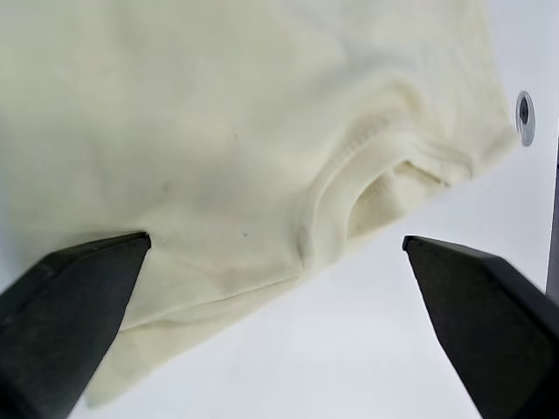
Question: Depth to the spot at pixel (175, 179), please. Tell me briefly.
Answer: Roughly 10.7 centimeters.

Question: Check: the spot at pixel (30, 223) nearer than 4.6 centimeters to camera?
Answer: no

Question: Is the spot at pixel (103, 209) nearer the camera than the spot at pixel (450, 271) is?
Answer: no

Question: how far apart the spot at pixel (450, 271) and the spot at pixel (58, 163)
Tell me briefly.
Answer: It comes to 12.8 centimeters.

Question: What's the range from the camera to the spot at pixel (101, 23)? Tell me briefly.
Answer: Close to 9.0 centimeters.

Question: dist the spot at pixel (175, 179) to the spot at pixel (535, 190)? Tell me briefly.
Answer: That's roughly 40.6 centimeters.

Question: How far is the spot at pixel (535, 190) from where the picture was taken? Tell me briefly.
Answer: About 31.4 centimeters.

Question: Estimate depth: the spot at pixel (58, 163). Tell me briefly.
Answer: About 8.9 centimeters from the camera.

